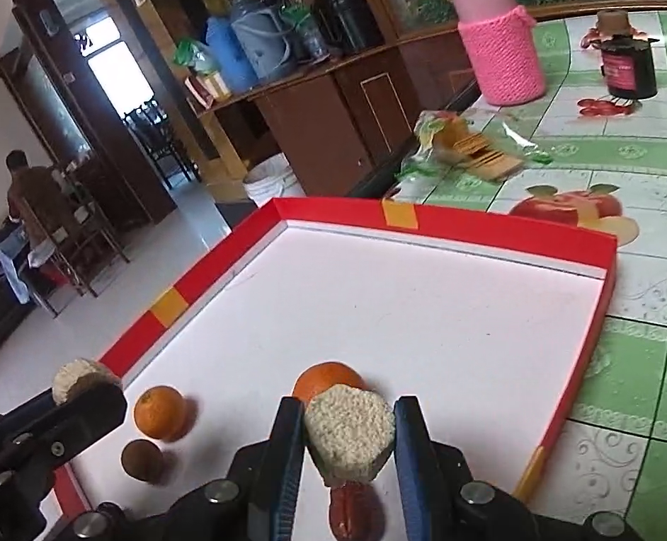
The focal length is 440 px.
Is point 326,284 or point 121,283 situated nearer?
point 326,284

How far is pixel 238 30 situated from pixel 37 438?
1.598 meters

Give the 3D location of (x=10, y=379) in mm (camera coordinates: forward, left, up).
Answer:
(2449, 2357, -737)

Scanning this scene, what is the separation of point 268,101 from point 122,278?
6.144 ft

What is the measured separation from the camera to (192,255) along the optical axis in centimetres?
250.0

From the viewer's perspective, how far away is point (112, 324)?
2.264 m

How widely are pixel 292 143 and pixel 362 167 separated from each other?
31.8 centimetres

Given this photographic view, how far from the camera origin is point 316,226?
1.082ft

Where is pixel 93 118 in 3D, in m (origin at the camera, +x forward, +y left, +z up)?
(3.025, 1.960, 1.273)

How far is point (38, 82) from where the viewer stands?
3.393 m

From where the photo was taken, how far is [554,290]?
196 mm

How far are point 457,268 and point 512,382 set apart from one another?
85 mm

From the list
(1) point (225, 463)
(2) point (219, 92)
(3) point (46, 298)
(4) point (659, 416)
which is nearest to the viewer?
(4) point (659, 416)

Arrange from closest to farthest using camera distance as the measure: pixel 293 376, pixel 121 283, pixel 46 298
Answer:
pixel 293 376
pixel 121 283
pixel 46 298

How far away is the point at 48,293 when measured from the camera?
10.793ft

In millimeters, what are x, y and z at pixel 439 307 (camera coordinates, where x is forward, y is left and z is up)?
(220, -54, -19)

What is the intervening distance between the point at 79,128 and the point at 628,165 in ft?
12.605

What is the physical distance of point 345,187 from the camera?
1676mm

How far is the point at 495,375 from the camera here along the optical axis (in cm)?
17.4

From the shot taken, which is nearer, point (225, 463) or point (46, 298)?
point (225, 463)

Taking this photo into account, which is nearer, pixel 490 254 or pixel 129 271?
pixel 490 254

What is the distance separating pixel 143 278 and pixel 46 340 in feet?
3.213

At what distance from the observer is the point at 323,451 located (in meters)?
0.110
